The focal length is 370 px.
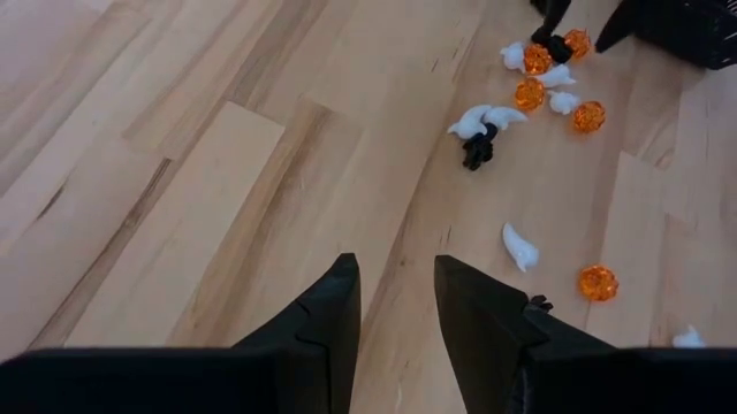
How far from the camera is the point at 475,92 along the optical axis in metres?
0.277

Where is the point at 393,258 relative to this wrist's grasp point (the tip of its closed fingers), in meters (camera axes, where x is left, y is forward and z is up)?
(-0.003, 0.120, -0.010)

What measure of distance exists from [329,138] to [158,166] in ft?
0.341

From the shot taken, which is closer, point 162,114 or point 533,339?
point 533,339

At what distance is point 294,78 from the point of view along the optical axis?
0.251 m

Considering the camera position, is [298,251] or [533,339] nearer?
[533,339]

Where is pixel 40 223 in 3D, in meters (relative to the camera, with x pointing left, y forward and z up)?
(0.178, 0.198, -0.007)

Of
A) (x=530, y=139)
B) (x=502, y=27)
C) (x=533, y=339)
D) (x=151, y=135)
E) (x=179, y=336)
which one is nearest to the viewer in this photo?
(x=533, y=339)

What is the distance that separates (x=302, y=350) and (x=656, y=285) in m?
0.296

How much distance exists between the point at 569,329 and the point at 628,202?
0.865 ft

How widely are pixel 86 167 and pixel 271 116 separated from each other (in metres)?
0.108

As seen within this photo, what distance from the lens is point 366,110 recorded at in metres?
0.255

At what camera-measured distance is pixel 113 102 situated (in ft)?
0.735

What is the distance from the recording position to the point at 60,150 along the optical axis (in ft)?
0.691

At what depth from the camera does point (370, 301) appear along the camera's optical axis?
0.220m

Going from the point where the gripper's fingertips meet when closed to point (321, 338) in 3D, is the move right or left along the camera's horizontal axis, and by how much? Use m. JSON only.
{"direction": "left", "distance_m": 0.018}

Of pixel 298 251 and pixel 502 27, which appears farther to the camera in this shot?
pixel 502 27

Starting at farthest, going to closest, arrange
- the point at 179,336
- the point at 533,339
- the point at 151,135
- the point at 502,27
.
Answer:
the point at 502,27, the point at 151,135, the point at 179,336, the point at 533,339

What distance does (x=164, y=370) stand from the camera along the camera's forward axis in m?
0.034

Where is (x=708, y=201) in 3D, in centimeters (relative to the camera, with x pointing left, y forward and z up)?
(-26.6, 29.1, 0.7)

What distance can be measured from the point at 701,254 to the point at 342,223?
269mm

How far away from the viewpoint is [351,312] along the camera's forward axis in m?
0.083

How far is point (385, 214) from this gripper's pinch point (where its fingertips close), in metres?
0.128

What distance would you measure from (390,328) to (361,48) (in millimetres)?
193

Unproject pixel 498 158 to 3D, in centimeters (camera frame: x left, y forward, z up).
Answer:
(-9.0, 26.4, 3.7)

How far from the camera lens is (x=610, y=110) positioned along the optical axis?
0.976 ft

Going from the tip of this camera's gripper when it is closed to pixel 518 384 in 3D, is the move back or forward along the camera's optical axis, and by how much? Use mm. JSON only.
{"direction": "back", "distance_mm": 48}
